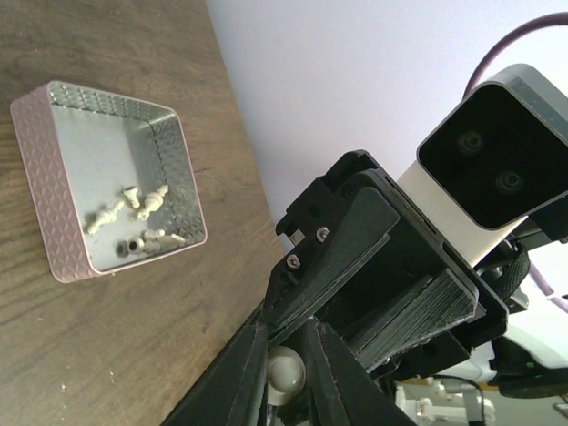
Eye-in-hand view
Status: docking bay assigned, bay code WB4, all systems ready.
<question>From this vantage point, how far off is the spot at column 266, row 30?</question>
<answer>Approx. 71.6 cm</answer>
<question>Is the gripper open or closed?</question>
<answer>Closed on a pale object</answer>
<question>Distance of the spot at column 228, row 238 from the lens?</question>
<answer>Approx. 58.5 cm</answer>
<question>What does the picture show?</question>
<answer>A black robot gripper holds a pale, round-topped piece above a wooden surface, near a pink box with a few small cream-coloured pieces inside.</answer>
<question>Seen from the camera, which is farther off, the pink tin @ column 36, row 166 or the spot at column 335, row 65?</question>
<answer>The spot at column 335, row 65</answer>
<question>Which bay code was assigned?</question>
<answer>The assigned bay code is WB4.</answer>
<question>How far is the spot at column 345, row 37 from where the picture was taken?</question>
<answer>Approx. 67.3 cm</answer>
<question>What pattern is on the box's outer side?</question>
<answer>A raised diamond-like pattern</answer>
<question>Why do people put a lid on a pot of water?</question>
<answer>A lid traps heat, so the water boils faster.</answer>
